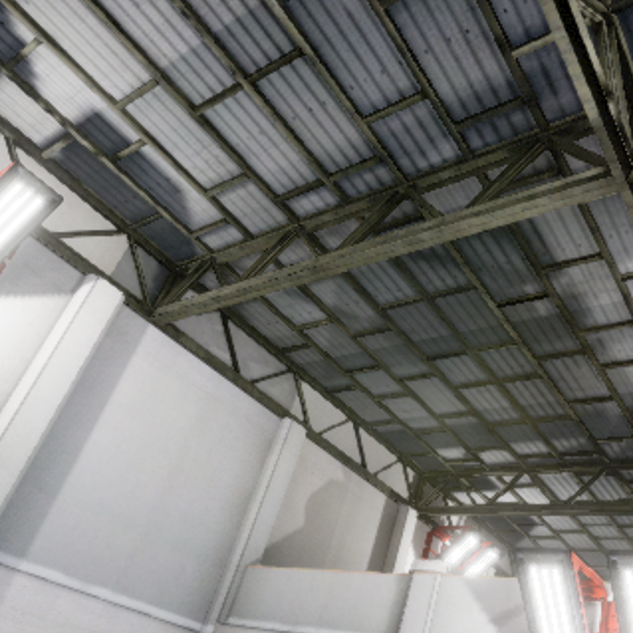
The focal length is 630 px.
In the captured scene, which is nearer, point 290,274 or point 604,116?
point 604,116

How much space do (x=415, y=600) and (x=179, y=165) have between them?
21.7 feet

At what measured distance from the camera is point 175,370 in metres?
10.9

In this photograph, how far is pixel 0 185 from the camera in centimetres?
876

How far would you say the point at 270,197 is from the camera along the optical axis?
9.25 meters

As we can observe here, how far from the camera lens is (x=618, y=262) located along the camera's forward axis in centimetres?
797

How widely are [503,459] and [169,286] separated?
7.64m

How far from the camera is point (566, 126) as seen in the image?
6.67 metres

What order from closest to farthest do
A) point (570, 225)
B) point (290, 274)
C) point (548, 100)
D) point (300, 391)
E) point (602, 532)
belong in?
point (548, 100)
point (570, 225)
point (290, 274)
point (300, 391)
point (602, 532)

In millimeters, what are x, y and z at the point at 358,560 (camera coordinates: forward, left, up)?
(12910, -873, -5183)

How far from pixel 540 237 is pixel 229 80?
162 inches

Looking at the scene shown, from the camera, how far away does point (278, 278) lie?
8.74m

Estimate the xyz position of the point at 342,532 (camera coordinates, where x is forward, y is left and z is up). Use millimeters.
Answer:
(12758, -539, -4494)

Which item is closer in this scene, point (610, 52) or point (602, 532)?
point (610, 52)

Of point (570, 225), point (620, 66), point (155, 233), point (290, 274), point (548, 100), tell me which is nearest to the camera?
point (620, 66)

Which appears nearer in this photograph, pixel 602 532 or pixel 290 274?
pixel 290 274

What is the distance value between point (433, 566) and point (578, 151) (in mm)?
5353

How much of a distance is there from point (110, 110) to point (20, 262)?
2.37m

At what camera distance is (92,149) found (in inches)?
385

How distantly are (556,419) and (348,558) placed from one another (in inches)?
204

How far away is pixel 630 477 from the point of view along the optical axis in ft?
40.1

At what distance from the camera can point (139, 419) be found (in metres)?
10.3

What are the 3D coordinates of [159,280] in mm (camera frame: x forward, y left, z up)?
(11179, 2398, 465)
